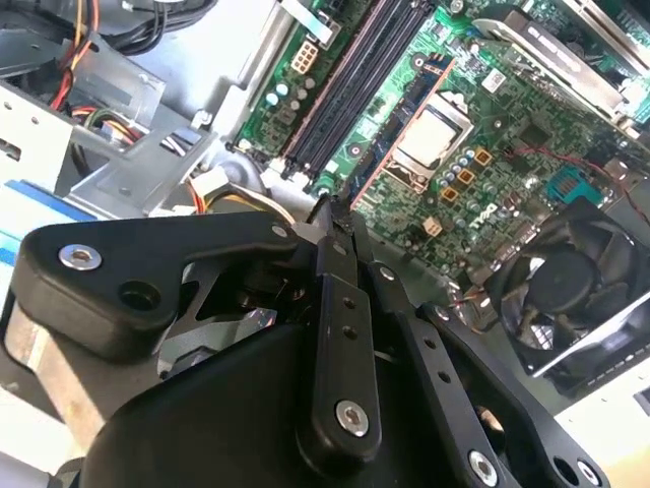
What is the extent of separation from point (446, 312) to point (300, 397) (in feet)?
0.199

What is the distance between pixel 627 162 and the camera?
28.0 centimetres

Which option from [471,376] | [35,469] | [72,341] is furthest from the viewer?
[35,469]

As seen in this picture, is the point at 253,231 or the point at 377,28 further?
the point at 377,28

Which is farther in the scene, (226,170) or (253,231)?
(226,170)

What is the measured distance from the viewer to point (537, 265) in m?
0.272

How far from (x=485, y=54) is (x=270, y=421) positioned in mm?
286

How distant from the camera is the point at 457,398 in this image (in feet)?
0.251

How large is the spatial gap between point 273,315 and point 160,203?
0.415 ft

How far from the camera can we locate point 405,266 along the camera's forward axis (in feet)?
1.187

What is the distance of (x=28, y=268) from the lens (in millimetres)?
64

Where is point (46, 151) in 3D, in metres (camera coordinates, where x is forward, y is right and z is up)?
(0.163, -0.114, 0.037)

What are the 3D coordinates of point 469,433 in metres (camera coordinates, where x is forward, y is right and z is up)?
(0.069, 0.025, -0.033)

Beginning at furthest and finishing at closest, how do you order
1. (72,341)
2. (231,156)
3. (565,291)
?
(231,156), (565,291), (72,341)

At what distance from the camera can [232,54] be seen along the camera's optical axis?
29.1cm

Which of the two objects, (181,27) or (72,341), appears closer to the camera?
(72,341)

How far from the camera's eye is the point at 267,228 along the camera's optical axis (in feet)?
0.365

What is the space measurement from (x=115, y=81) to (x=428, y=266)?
0.284m

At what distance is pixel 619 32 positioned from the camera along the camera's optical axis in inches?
9.97

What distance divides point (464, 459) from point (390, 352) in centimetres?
3.3

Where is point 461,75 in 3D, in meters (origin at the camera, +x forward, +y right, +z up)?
(0.278, 0.096, 0.117)

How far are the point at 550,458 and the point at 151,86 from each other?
0.872 ft

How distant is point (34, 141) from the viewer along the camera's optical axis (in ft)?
0.528
